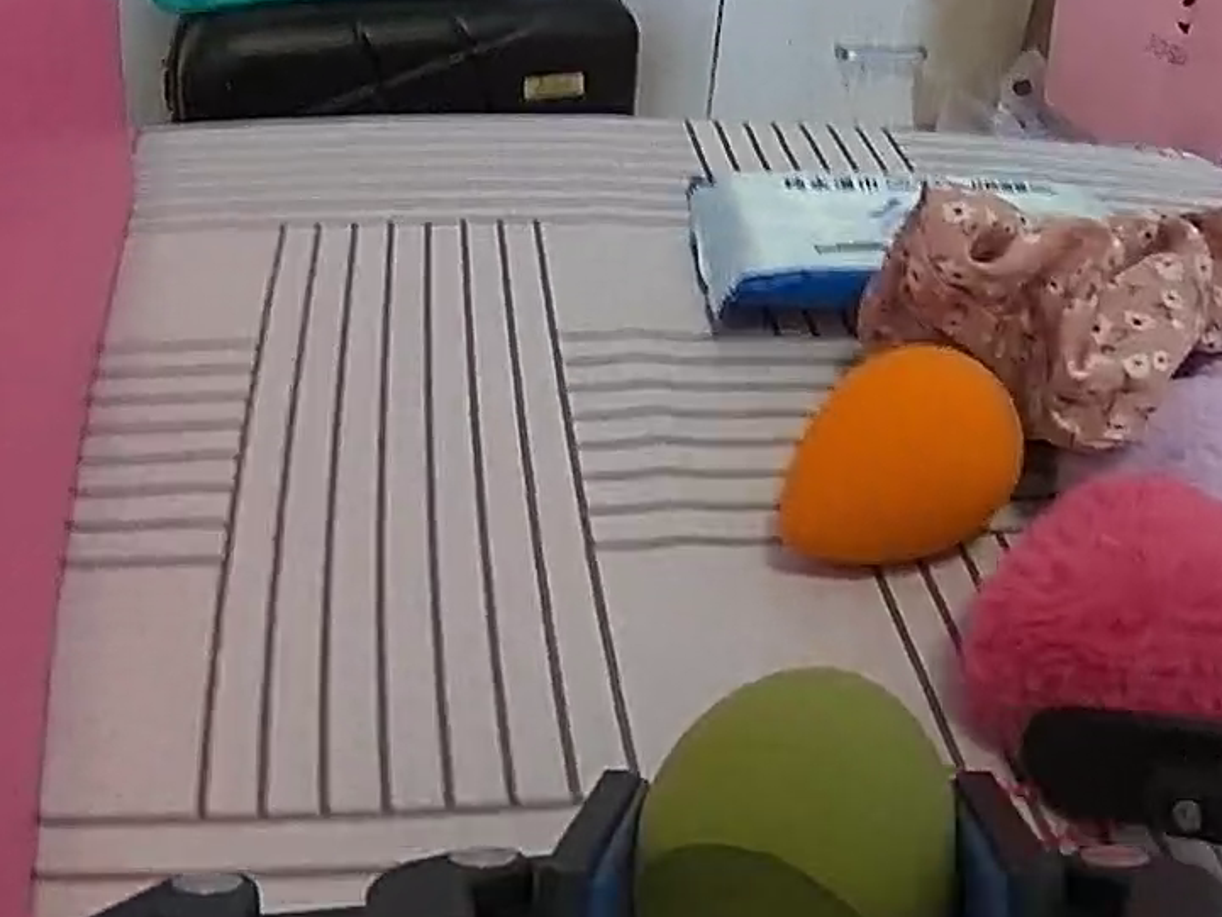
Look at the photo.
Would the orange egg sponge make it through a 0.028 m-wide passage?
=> Nope
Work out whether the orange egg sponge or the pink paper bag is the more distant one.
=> The farther one is the pink paper bag.
